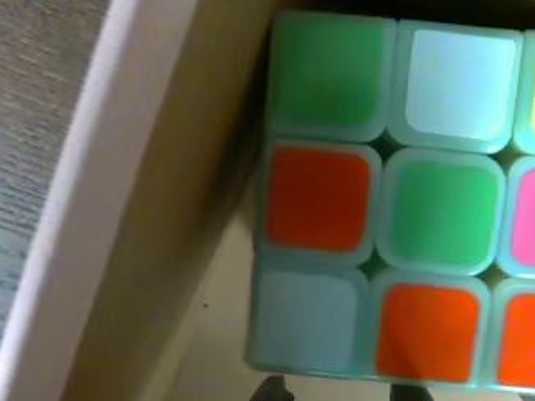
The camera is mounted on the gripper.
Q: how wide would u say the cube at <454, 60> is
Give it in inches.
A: 0.7 inches.
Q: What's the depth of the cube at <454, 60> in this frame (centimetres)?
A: 7.9 centimetres.
